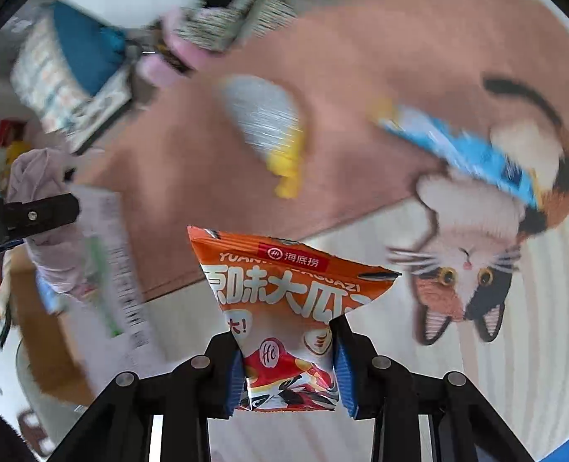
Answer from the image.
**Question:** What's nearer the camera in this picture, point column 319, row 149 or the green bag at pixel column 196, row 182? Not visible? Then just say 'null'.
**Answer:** null

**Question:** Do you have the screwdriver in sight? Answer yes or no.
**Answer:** No

**Question:** Tell me if point column 188, row 41 is beyond 30 cm from the camera. Answer yes or no.
**Answer:** Yes

**Question:** depth check: the orange snack bag at pixel column 288, row 298 vs point column 412, row 89, which is farther
Not visible? Then just say 'null'.
**Answer:** Point column 412, row 89

**Question:** How far away does the blue packet sit from the point where this was shot (centimeters)? Not visible? Then just say 'null'.
**Answer:** 16.8 cm

